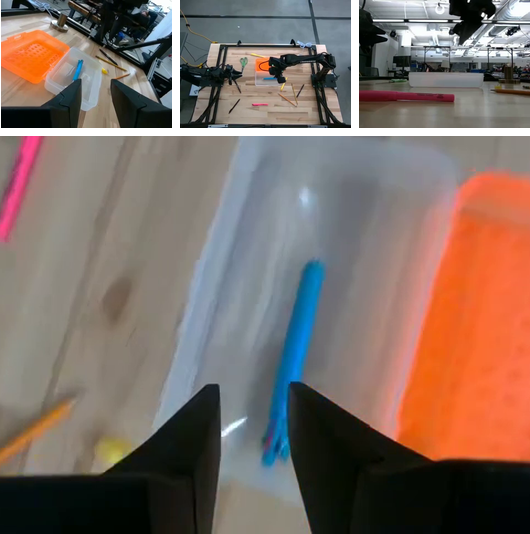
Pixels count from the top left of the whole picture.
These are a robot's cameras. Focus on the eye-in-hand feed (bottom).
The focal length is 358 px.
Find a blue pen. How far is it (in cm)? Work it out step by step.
Location: (293, 357)
Edge pixels: (272, 465), (313, 261)
Size in the image = √((313 − 272)² + (465 − 261)²) = 208 px
True size ≈ 13.6 cm
Depth = focal length × true size ÷ size in the image = 358 × 13.6 ÷ 208 = 23.4 cm
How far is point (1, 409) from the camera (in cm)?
25.5
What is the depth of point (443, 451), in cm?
22.7
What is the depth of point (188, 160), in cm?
25.8
